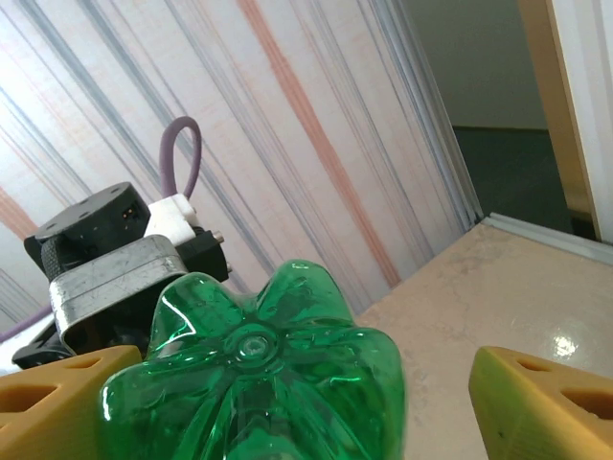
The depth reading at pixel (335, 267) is 0.847 meters.
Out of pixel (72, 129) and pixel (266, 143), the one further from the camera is pixel (266, 143).
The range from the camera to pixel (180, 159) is 0.671 meters.
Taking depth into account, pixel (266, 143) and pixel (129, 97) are 0.247 meters apart.
